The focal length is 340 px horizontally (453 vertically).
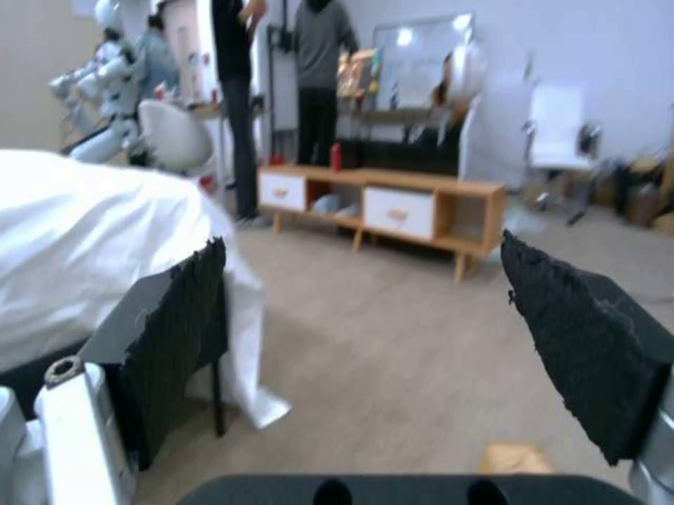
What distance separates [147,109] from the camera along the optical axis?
9.270ft

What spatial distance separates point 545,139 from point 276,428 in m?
3.14

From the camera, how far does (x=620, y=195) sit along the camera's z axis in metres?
3.04

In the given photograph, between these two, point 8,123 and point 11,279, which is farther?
point 8,123

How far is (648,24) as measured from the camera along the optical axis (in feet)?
10.74

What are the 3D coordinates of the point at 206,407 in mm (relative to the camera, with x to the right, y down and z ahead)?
(-407, 364, 1036)

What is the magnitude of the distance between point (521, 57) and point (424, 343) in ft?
12.17

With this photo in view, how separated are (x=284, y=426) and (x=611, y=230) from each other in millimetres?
3008

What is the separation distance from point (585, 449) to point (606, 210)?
327.7cm

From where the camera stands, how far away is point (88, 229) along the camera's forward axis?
0.63 metres

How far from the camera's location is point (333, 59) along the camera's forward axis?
2.84m

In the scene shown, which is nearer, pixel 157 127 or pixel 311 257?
pixel 311 257

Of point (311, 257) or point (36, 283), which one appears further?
point (311, 257)

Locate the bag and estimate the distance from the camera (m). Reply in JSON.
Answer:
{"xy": [517, 457], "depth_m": 0.763}

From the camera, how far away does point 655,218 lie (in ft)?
9.02

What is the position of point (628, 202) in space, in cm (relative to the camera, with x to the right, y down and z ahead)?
(247.9, -29.9, 289.5)

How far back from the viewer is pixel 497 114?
13.736 ft

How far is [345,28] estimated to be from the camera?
2.80 metres
